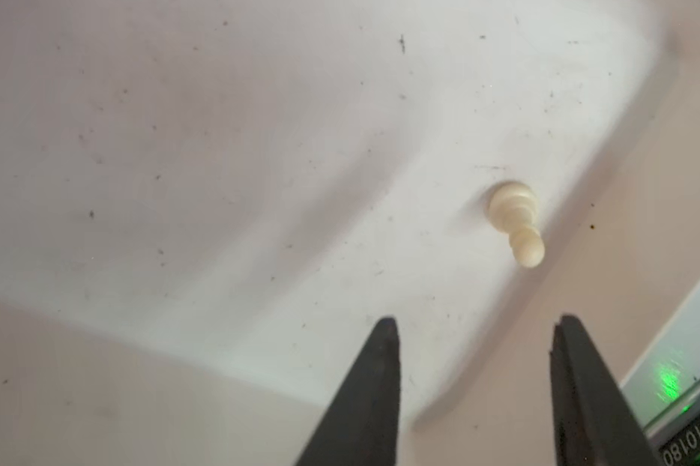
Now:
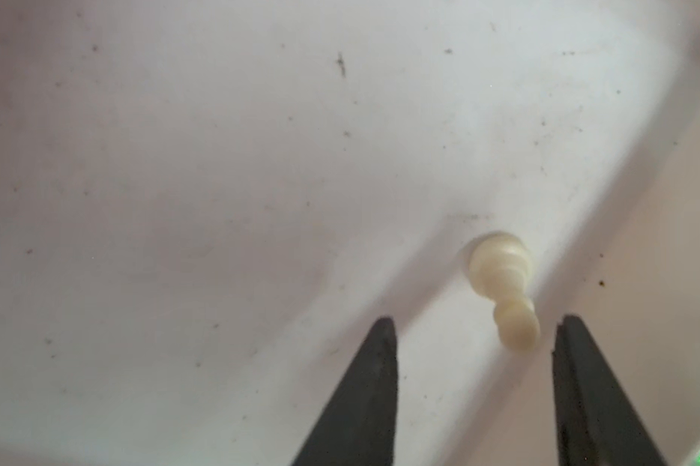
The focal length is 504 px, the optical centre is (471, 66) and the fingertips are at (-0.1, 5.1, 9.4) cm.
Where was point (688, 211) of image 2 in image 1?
[660, 168]
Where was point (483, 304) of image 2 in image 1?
[500, 236]
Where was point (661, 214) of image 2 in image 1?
[640, 171]
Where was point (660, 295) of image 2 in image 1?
[637, 231]
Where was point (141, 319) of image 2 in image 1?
[230, 235]
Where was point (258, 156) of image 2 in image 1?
[335, 111]
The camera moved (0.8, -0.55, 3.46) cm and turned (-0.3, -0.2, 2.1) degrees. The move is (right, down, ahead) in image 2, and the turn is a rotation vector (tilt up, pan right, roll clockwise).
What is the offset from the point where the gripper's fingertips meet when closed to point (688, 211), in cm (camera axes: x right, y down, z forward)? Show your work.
In image 1: (660, 168)
Lens distortion: small
Corrected for the turn = (660, 168) rotated by (0.3, 0.2, -2.1) degrees = (665, 158)
Disparity in y = 158 − 211 = -53 px
Pixels from centre = 158 − 66 = 92 px
Depth = (focal length × move down − pixels from centre × move ahead) ÷ disparity = (504 × (-0.55) − 92 × 3.46) ÷ (-53) = (-277.2 − 318.32) ÷ (-53) = -595.52 ÷ (-53) = 11.2 cm
Right of the camera ≈ 4.8 cm
Down from the camera ≈ 3.0 cm
Offset = (right, down, depth) − fingertips = (4.8, 3.0, 11.2) − (-0.1, 5.1, 9.4) = (4.9, -2.1, 1.8) cm
Would the fingertips close on that exact spot? no
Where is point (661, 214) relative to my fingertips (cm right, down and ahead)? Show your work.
In image 1: (640, 171)
Lens distortion: small
Corrected for the turn = (640, 171) rotated by (0.3, 0.2, -2.1) degrees = (645, 162)
Disparity in y = 162 − 214 = -52 px
Pixels from centre = 162 − 66 = 96 px
Depth = (focal length × move down − pixels from centre × move ahead) ÷ disparity = (504 × (-0.55) − 96 × 3.46) ÷ (-52) = (-277.2 − 332.16) ÷ (-52) = -609.36 ÷ (-52) = 11.7 cm
Right of the camera ≈ 4.4 cm
Down from the camera ≈ 3.2 cm
Offset = (right, down, depth) − fingertips = (4.4, 3.2, 11.7) − (-0.1, 5.1, 9.4) = (4.5, -1.9, 2.3) cm
Would the fingertips close on that exact spot? no
